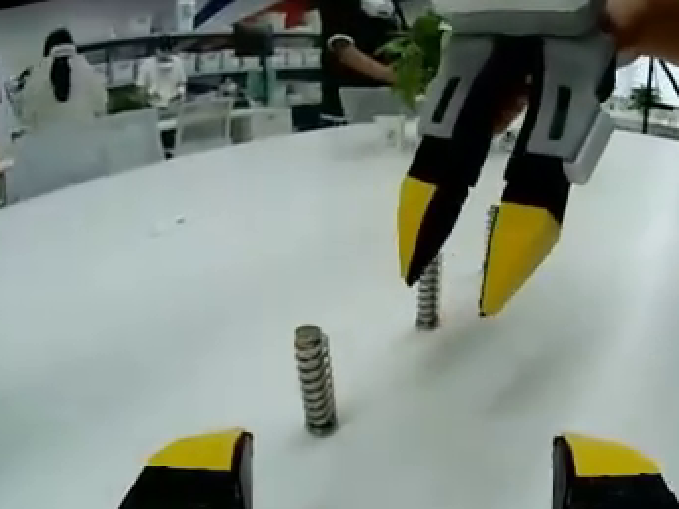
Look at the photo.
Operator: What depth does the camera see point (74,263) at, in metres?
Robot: 0.425m.
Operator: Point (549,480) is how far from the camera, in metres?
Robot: 0.149m.
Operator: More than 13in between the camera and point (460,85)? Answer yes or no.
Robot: No.
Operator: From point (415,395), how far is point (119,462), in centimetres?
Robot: 16.5cm.
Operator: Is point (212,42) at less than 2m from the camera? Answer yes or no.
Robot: No.
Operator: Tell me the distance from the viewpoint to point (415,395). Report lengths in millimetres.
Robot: 216mm.
